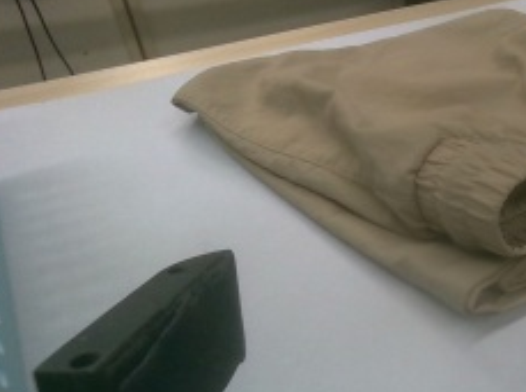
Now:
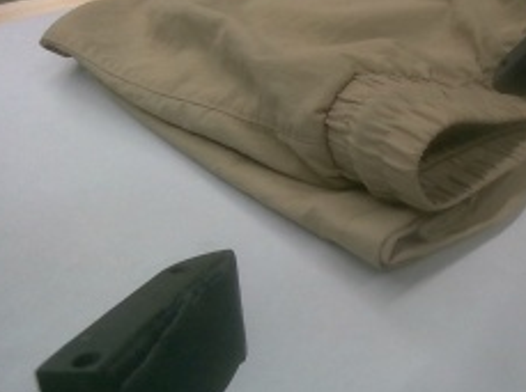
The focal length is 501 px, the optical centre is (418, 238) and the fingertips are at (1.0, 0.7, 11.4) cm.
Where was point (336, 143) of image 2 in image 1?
[425, 199]
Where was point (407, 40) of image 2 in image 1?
[483, 106]
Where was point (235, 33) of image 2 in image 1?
[340, 105]
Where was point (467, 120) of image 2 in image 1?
out of view
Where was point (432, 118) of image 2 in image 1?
[509, 173]
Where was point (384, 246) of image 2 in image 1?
[470, 294]
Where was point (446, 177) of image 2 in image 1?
[522, 230]
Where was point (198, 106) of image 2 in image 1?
[307, 163]
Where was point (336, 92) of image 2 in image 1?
[424, 156]
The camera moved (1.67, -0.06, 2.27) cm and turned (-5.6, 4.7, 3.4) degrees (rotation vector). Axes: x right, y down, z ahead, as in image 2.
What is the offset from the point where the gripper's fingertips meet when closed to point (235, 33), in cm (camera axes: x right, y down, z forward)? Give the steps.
Same point in image 1: (340, 105)
Lens distortion: small
Corrected for the turn = (340, 105) rotated by (5.6, -4.7, -3.4) degrees = (284, 55)
Disparity in x = 284 - 235 = 49 px
Pixels from centre = 284 - 418 = -134 px
Depth = (focal length * move right - pixels from centre * move ahead) / disparity = (501 * 1.67 - (-134) * 2.27) / 49 = (836.67 - (-304.18)) / 49 = 1140.85 / 49 = 23.3 cm
Right of the camera ~ -8.6 cm
Down from the camera ~ -9.7 cm
From the fingertips = (right, down, depth) - fingertips = (-8.6, -9.7, 23.3) - (1.0, 0.7, 11.4) = (-9.6, -10.4, 11.9) cm
Would closing now pinch that exact spot? no
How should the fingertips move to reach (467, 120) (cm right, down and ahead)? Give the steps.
Same point in image 1: out of view, so can't triangulate
Depth ~ 19.0 cm
Right of the camera = (x - centre x) * depth / focal length = (467 - 418) * 19.0 / 501 = 1.9 cm
Down from the camera = (y - centre y) * depth / focal length = (120 - 238) * 19.0 / 501 = -4.5 cm
From the fingertips = (right, down, depth) - fingertips = (1.9, -4.5, 19.0) - (1.0, 0.7, 11.4) = (0.9, -5.2, 7.6) cm
Would closing now pinch that exact spot? no
